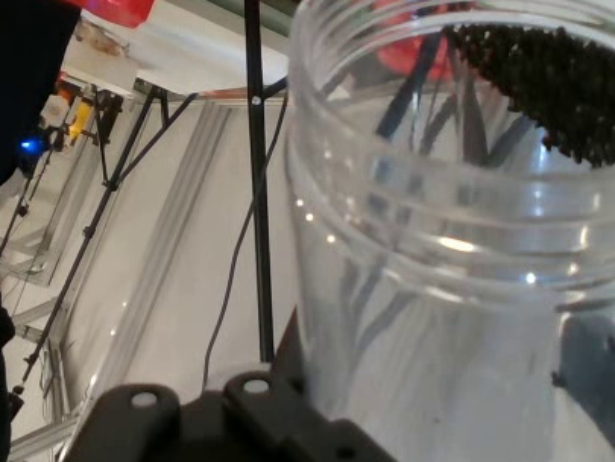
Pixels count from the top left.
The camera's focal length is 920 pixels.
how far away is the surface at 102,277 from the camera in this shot Roughly 3542 mm from the viewpoint.
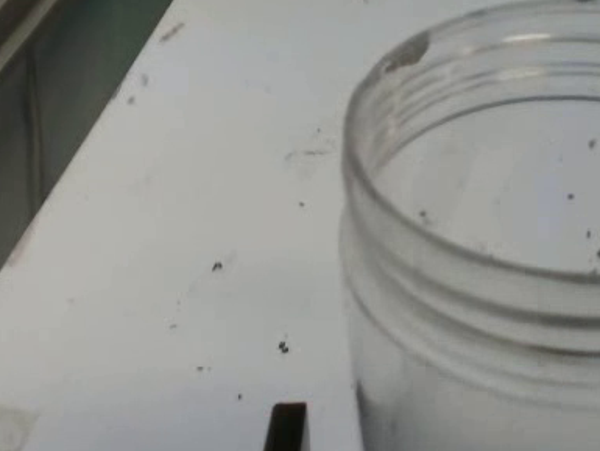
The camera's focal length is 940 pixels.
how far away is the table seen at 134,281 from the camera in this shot Roughly 366 mm from the viewpoint.
